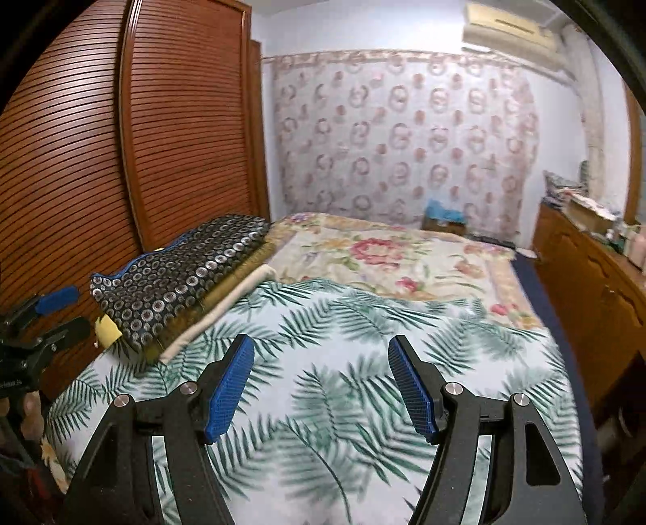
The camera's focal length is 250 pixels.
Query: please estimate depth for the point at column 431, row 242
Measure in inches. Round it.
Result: 47
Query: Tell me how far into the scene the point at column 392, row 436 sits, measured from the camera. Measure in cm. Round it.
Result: 19
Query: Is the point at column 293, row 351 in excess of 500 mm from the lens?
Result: nope
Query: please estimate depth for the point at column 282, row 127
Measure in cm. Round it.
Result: 188
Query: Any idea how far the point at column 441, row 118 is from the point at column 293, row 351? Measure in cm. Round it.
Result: 193
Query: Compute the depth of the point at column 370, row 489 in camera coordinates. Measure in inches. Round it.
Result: 6
